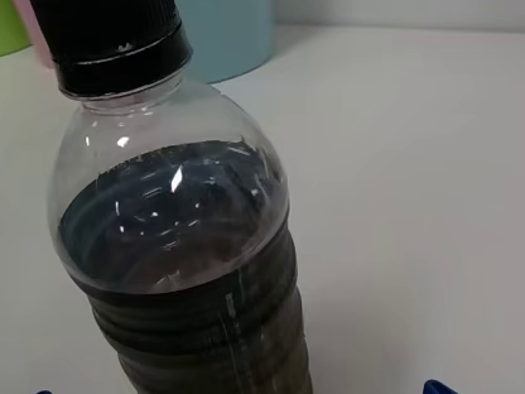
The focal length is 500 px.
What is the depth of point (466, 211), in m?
0.299
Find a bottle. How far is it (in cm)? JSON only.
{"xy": [184, 270], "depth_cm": 12.2}
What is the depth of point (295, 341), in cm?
17.0
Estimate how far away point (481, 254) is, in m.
0.272
